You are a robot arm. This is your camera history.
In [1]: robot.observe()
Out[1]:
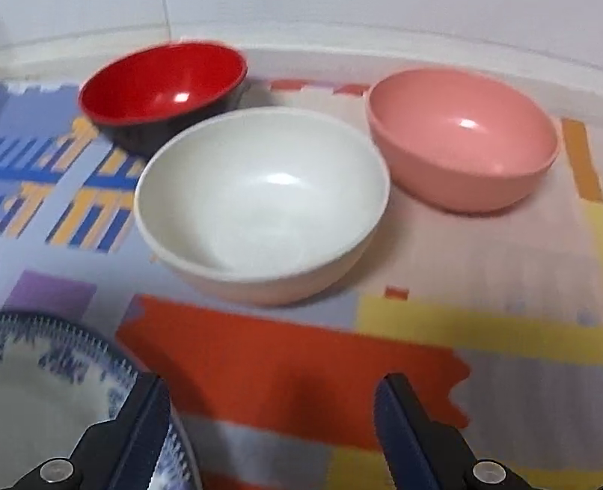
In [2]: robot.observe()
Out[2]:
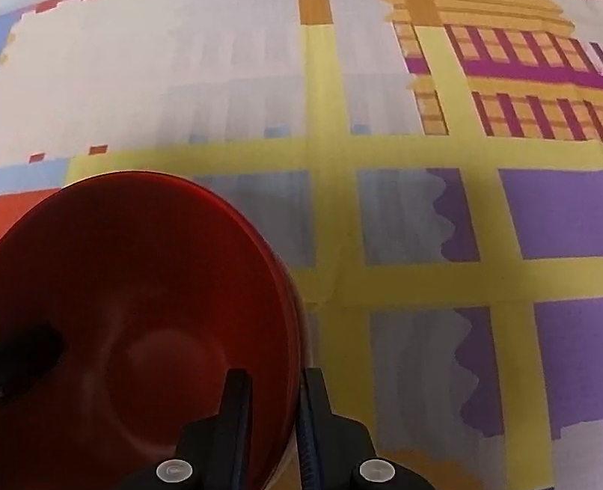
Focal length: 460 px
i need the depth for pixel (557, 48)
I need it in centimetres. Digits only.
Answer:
31
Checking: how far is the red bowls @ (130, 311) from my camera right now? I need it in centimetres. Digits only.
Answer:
16
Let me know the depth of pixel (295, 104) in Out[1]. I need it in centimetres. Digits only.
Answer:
36
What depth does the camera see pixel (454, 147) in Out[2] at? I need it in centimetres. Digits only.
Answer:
27
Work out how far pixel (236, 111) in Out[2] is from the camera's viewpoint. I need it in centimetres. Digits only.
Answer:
28
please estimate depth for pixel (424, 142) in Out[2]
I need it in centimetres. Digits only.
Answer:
27
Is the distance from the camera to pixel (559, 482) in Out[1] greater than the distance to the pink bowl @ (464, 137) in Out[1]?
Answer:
No.
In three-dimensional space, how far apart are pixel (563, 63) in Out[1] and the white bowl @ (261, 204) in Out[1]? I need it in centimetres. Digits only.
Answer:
29
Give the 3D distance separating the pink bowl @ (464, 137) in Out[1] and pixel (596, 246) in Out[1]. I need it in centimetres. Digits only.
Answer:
12
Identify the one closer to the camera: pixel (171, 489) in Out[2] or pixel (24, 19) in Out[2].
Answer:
pixel (171, 489) in Out[2]
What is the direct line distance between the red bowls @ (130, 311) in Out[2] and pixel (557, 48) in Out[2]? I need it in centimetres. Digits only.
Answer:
36
